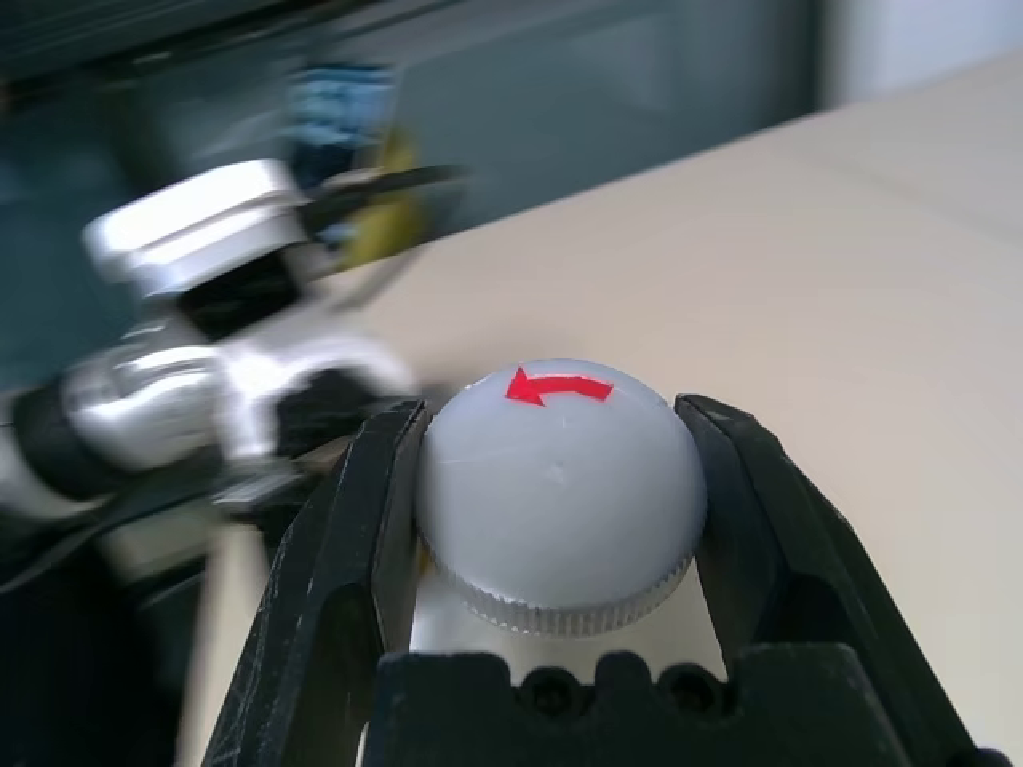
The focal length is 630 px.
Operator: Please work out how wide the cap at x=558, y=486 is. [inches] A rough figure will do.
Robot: 2in
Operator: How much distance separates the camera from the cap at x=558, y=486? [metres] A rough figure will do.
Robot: Looks like 0.10m.
